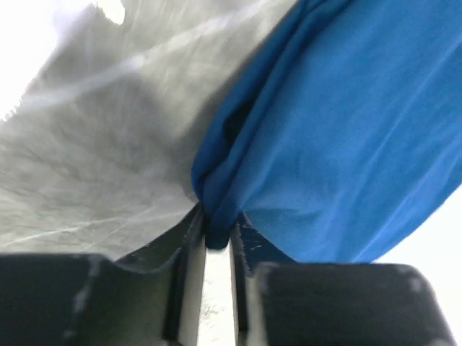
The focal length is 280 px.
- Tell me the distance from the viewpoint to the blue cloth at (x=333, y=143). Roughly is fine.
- 18 centimeters
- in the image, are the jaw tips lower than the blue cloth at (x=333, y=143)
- yes
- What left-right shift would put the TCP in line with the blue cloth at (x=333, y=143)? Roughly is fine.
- right by 7 centimeters
